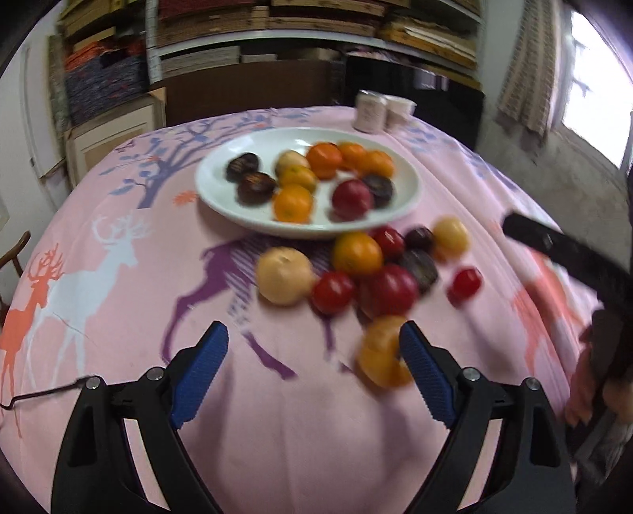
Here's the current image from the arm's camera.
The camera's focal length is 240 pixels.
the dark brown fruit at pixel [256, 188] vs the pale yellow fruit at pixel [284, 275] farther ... dark brown fruit
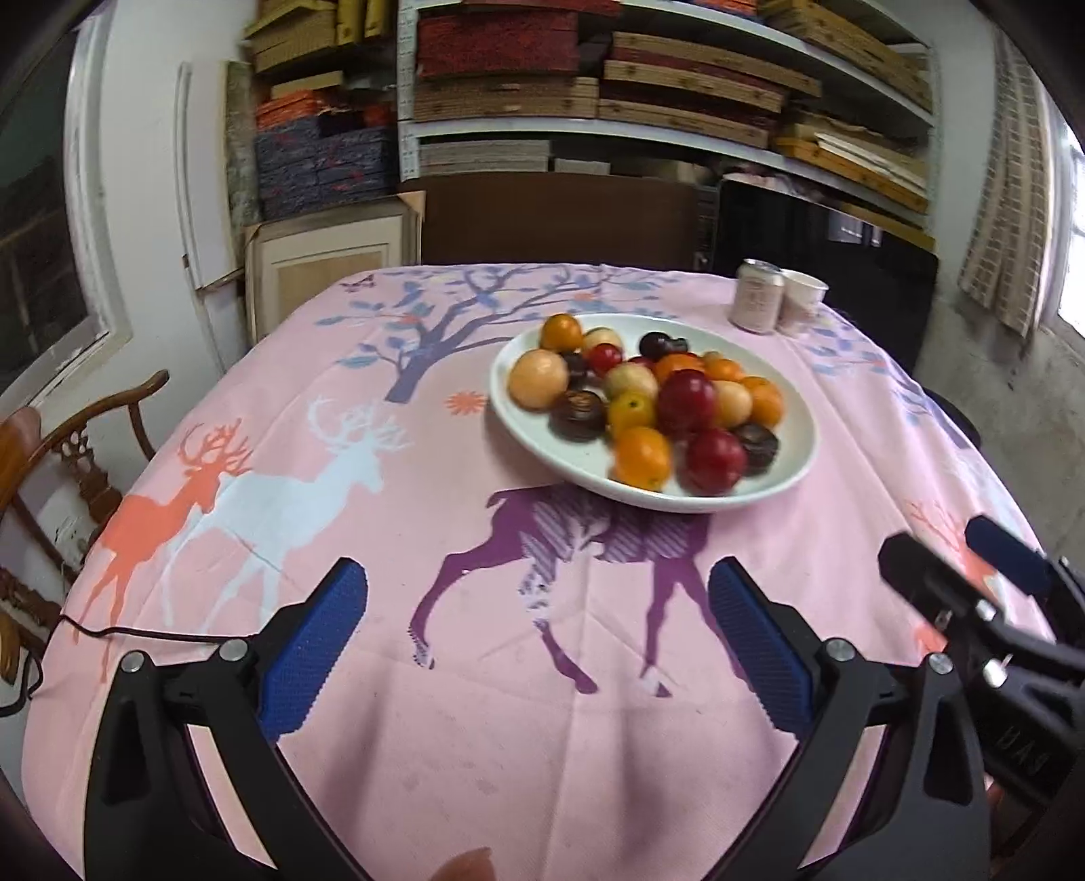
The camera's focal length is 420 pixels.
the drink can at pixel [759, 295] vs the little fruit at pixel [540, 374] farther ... drink can
